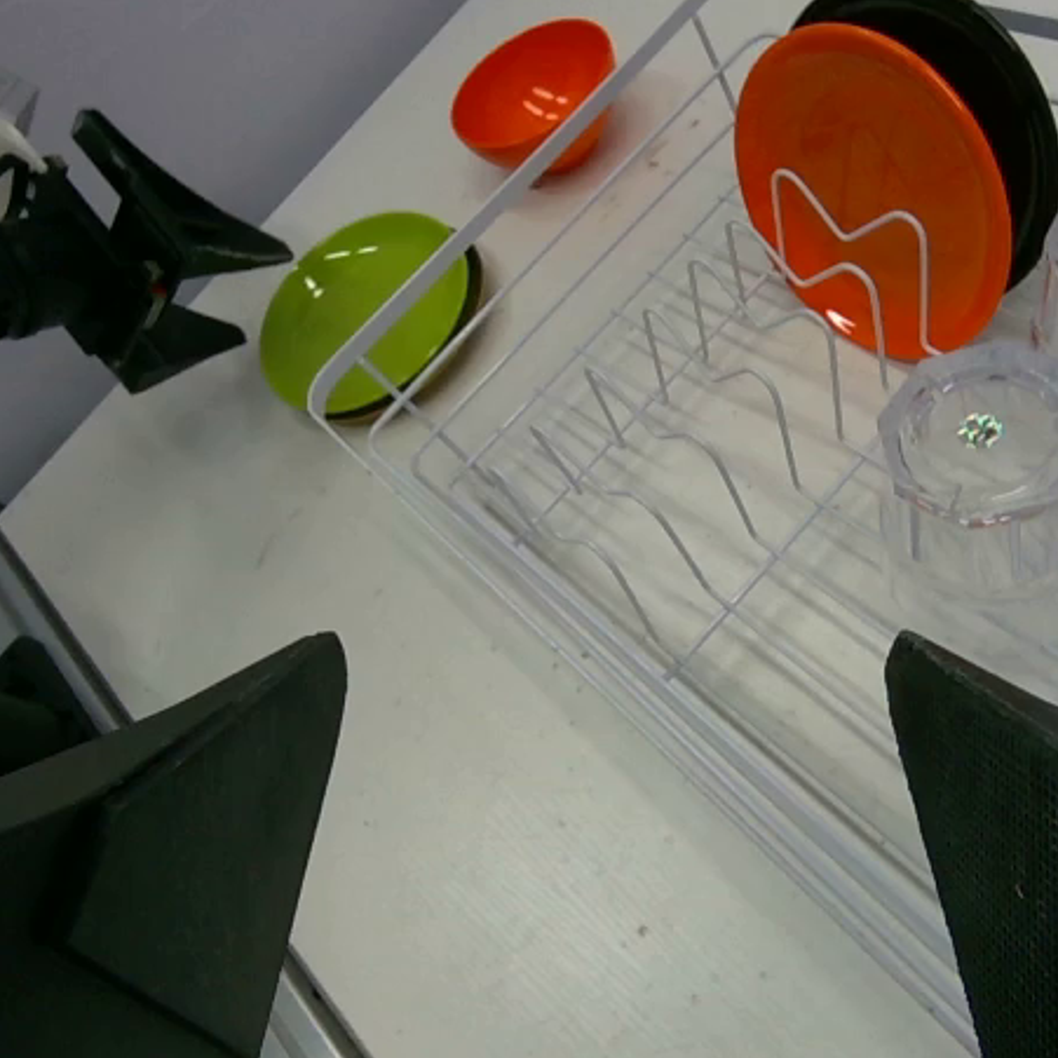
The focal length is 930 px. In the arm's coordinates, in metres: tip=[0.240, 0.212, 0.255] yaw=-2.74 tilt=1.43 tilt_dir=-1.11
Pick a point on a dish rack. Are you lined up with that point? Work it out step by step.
Dish rack: pixel (653, 470)
Spot straight below the gripper: (865, 874)
Error right in the picture ≈ -0.080 m
Error up in the picture ≈ 0.199 m
Picture right, in the arm's axes = (cos(yaw), sin(yaw)) = (cos(-2.74), sin(-2.74)) = (-0.920, -0.391)
Picture up, in the arm's axes = (-sin(yaw), cos(yaw)) = (0.391, -0.920)
Move = error right × picture right + error up × picture up = -0.080 × (-0.920, -0.391) + 0.199 × (0.391, -0.920) = (0.151, -0.152) m
New position = tip + move = (0.240, 0.212) + (0.151, -0.152) = (0.391, 0.060) m
Length of the move = √(0.151² + (-0.152)²) = 0.214 m
Lined up (within 0.02 m)? 0.214 ≥ 0.02, so no
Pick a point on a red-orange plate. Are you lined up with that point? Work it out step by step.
Red-orange plate: pixel (841, 106)
Spot straight below the gripper: (865, 874)
Error right in the picture ≈ 0.046 m, after correcting for the viewing angle (in raw pixels, the point is left of the landing spot)
Error up in the picture ≈ 0.275 m
Picture right, in the arm's axes = (cos(yaw), sin(yaw)) = (cos(-2.74), sin(-2.74)) = (-0.920, -0.391)
Picture up, in the arm's axes = (-sin(yaw), cos(yaw)) = (0.391, -0.920)
Move = error right × picture right + error up × picture up = 0.046 × (-0.920, -0.391) + 0.275 × (0.391, -0.920) = (0.065, -0.271) m
New position = tip + move = (0.240, 0.212) + (0.065, -0.271) = (0.305, -0.059) m
Length of the move = √(0.065² + (-0.271)²) = 0.279 m
Lined up (within 0.02 m)? 0.279 ≥ 0.02, so no
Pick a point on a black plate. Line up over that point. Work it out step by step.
Black plate: pixel (923, 12)
Spot straight below the gripper: (865, 874)
Error right in the picture ≈ 0.082 m
Error up in the picture ≈ 0.281 m
Picture right, in the arm's axes = (cos(yaw), sin(yaw)) = (cos(-2.74), sin(-2.74)) = (-0.920, -0.391)
Picture up, in the arm's axes = (-sin(yaw), cos(yaw)) = (0.391, -0.920)
Move = error right × picture right + error up × picture up = 0.082 × (-0.920, -0.391) + 0.281 × (0.391, -0.920) = (0.034, -0.291) m
New position = tip + move = (0.240, 0.212) + (0.034, -0.291) = (0.274, -0.079) m
Length of the move = √(0.034² + (-0.291)²) = 0.293 m
Lined up before the move (within 0.02 m)? 0.293 ≥ 0.02, so no
